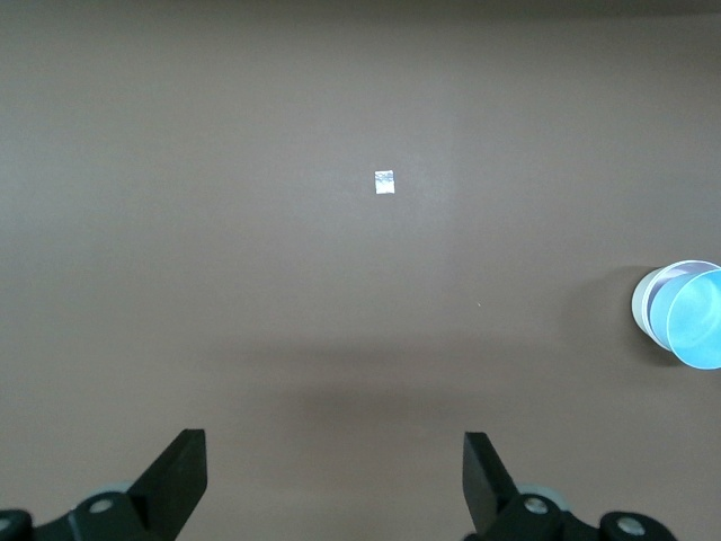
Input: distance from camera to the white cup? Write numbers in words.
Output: five hundred fifty-six millimetres
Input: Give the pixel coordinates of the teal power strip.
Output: teal power strip not found
